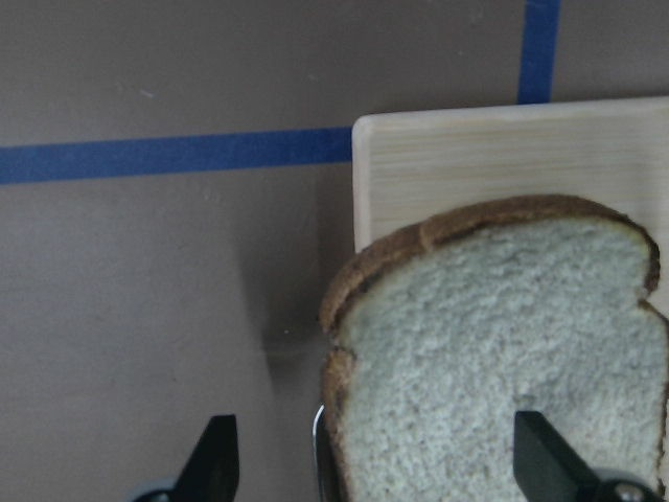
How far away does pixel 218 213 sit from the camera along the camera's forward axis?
0.144 meters

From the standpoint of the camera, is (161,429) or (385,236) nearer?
(385,236)

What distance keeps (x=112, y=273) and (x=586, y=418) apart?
15.3cm

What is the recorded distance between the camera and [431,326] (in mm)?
133

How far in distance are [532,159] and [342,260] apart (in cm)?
6.3

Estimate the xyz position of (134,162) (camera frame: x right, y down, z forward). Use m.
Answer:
(-0.057, -0.025, 0.136)

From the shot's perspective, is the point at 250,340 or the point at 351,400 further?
the point at 250,340

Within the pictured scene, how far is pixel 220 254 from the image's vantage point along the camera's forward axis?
0.487 ft

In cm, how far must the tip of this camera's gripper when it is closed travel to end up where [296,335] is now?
3.9

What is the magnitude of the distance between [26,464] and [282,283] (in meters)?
0.112

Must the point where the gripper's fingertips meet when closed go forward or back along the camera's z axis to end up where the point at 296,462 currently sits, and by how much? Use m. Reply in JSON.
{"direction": "forward", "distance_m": 0.021}

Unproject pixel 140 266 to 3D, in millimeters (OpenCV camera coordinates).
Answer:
(-59, 5, 147)

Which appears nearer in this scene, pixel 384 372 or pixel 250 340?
pixel 384 372

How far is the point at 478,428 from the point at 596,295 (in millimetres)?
52

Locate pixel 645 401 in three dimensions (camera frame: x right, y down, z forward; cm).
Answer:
(9.7, 4.7, 15.1)

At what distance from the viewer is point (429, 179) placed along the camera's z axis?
135 mm

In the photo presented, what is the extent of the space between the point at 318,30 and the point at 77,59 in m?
0.063

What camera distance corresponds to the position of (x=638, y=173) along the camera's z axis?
142mm

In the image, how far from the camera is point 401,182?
0.444 feet

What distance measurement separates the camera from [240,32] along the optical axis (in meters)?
0.128

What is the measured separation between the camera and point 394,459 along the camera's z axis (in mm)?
147

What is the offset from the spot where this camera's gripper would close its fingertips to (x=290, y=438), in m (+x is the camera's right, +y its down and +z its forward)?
(-0.029, 0.010, 0.016)

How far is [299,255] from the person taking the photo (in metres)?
0.152

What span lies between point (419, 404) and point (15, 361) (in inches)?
5.00

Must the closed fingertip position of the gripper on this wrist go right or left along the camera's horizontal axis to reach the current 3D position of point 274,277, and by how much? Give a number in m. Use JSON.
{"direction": "left", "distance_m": 0.031}
